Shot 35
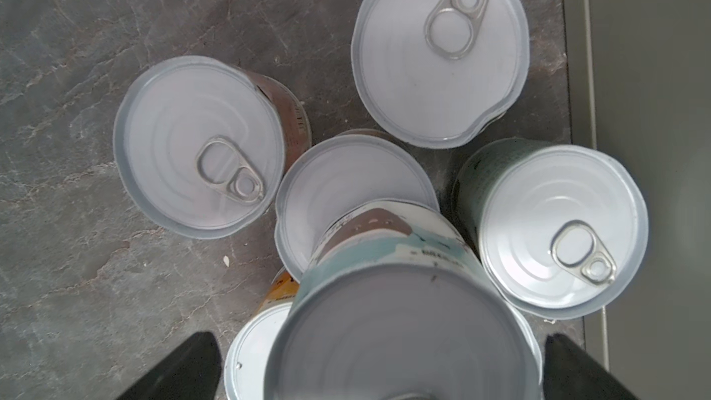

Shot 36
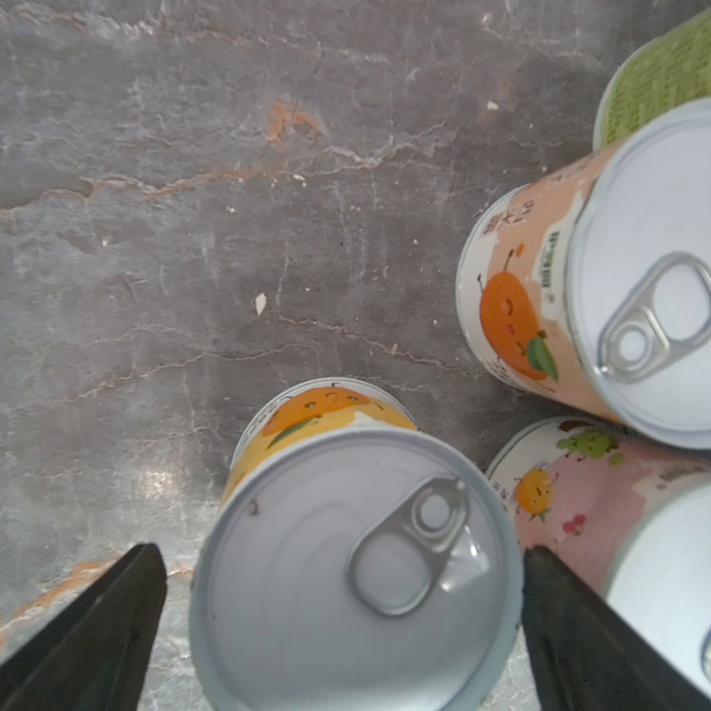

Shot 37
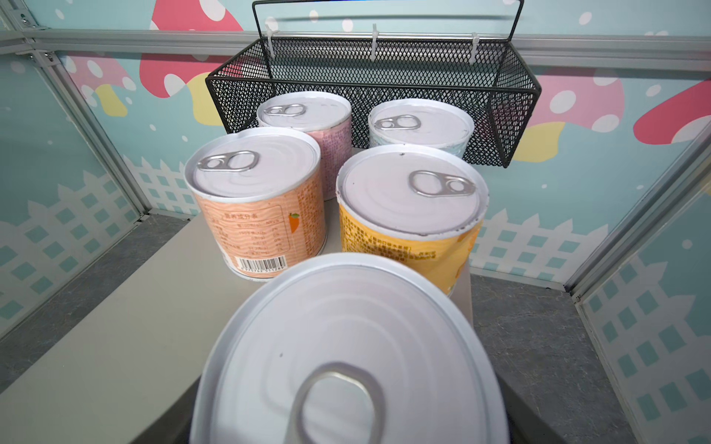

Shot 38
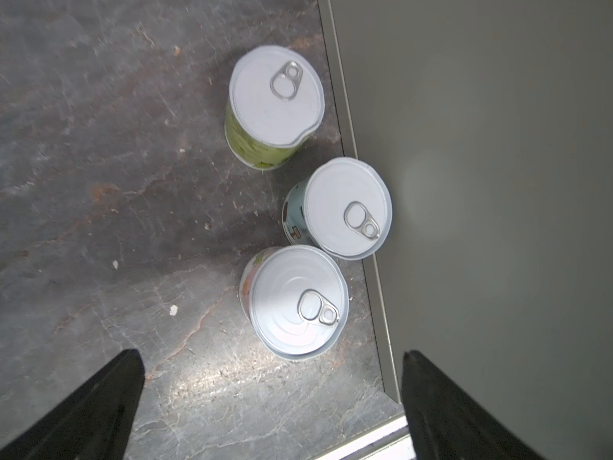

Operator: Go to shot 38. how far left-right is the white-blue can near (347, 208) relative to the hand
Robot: Estimate: 2.5 inches to the right.
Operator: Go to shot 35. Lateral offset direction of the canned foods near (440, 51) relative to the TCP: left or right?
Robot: Right, that's it.
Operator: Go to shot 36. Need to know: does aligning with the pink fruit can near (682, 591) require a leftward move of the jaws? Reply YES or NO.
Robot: NO
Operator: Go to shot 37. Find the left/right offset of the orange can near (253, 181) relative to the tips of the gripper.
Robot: Approximately 1.9 inches to the left.
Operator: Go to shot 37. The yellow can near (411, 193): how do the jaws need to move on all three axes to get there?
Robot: The fingertips need to go 1.3 inches to the right, 1.6 inches up and 2.1 inches forward.
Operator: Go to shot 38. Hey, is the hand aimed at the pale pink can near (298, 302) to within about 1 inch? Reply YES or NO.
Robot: NO
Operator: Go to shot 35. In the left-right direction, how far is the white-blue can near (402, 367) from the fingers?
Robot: Best guess: 0.3 inches to the right.
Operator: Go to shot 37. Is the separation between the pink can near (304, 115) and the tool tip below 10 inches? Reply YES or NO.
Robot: YES
